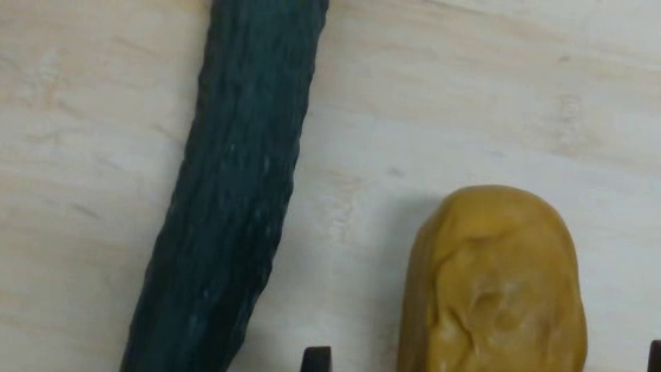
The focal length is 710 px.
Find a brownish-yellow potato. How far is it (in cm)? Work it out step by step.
Pixel: (492, 328)
Opposite edges: (399, 333), (587, 333)
Apparent size = 587 - 399 = 188 px
Actual size ~ 5.3 cm
Depth = focal length * actual size / apparent size = 710 * 5.3 / 188 = 20.0 cm
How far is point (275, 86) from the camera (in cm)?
21.4
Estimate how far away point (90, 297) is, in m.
0.228
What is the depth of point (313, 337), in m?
0.230
